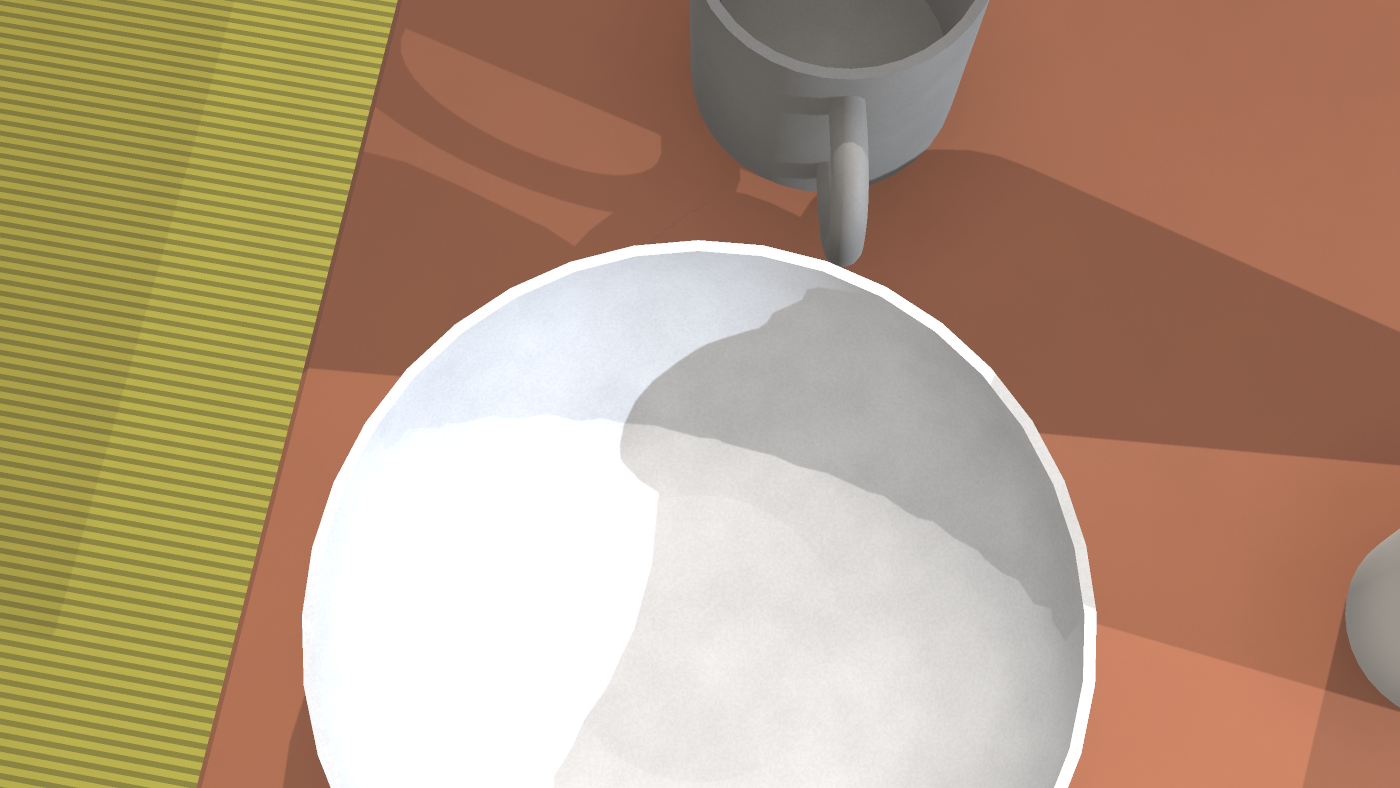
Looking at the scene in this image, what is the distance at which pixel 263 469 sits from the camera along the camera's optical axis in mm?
1274

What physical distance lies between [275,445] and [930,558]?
94.4cm

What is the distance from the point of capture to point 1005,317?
45.9 centimetres

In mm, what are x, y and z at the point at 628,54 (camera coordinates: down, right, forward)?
(-104, -22, 480)

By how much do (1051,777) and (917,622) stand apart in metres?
0.064

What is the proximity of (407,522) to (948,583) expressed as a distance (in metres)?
0.147

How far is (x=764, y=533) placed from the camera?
439 mm

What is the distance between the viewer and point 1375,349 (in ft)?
1.497

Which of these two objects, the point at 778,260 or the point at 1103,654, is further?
the point at 1103,654

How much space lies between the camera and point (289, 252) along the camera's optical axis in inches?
51.99

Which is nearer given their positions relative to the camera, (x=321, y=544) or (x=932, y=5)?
(x=321, y=544)

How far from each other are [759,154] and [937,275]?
64 mm

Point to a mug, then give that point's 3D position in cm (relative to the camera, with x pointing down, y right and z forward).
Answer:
(806, 100), at (-7.7, 2.8, 41.0)

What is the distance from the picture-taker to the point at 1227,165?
471 millimetres

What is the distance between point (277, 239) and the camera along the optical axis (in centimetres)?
132.4

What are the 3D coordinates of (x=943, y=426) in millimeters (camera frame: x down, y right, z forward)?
(9, 66, 421)

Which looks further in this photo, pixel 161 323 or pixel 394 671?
pixel 161 323

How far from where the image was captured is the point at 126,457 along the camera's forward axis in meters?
1.276
